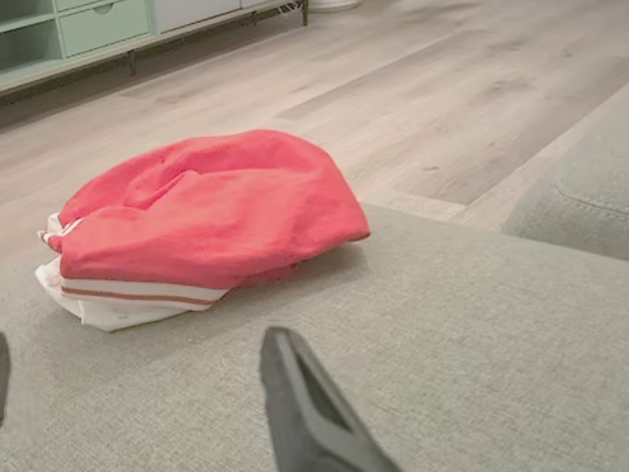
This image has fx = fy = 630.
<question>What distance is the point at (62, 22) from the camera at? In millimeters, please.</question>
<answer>Its depth is about 2102 millimeters.</answer>
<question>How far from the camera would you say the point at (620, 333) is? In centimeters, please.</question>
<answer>Approximately 34 centimeters.</answer>
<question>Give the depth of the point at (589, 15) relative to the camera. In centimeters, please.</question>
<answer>The camera is 291 centimeters from the point at (589, 15).</answer>
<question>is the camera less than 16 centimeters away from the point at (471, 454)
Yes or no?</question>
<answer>no</answer>
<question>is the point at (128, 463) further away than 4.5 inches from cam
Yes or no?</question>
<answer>yes</answer>
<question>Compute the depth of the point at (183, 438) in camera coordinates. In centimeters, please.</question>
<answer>27 centimeters, roughly.</answer>
